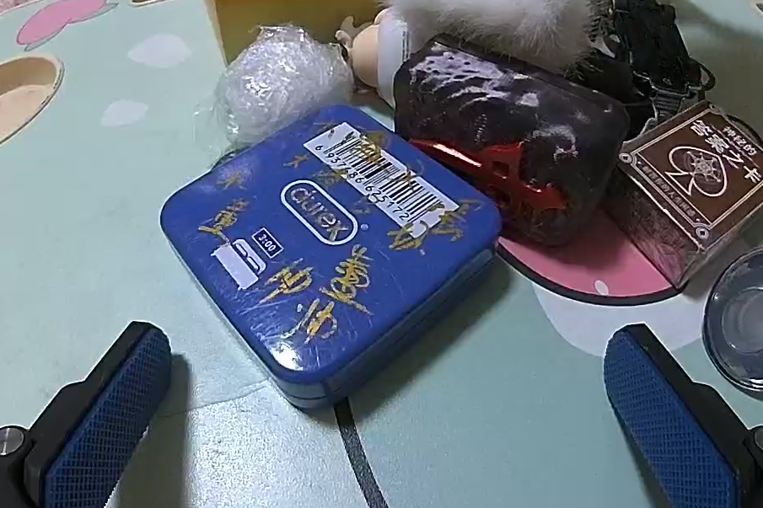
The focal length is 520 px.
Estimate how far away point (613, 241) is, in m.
0.14
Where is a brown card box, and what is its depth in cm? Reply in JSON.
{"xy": [701, 180], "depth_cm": 12.6}
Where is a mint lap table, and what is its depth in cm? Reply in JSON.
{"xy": [8, 258], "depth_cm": 13.0}
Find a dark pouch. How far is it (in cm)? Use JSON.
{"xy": [510, 131], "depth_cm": 11.7}
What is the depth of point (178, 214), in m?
0.12
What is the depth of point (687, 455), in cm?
6.7
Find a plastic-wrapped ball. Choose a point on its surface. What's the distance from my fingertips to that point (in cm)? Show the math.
Where the fingertips would meet: at (383, 315), depth ≈ 13.1 cm
Plastic-wrapped ball: at (277, 85), depth ≈ 14.1 cm
Forward = object depth - fingertip depth = 14.1 - 13.1 = 1.0 cm
Right of the fingertips ≈ -2.9 cm
Down from the fingertips ≈ -6.1 cm
Total distance = √(forward² + right² + down²) = √(1.0² + (-2.9)² + (-6.1)²) = 6.8 cm
